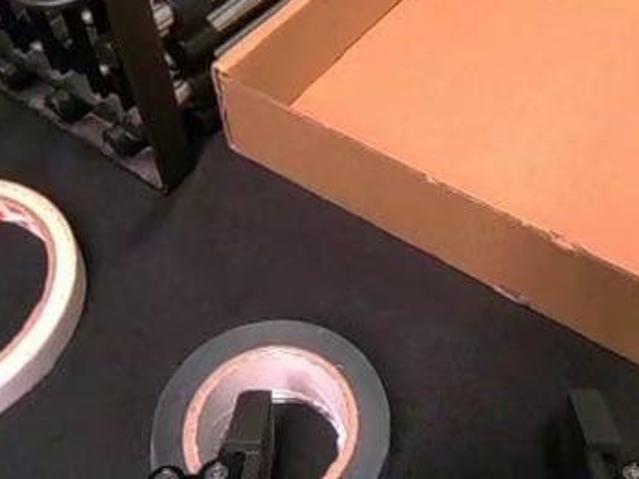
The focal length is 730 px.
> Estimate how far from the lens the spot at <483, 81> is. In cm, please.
29.0 cm
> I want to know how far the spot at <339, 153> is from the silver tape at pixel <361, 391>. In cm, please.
7.6 cm
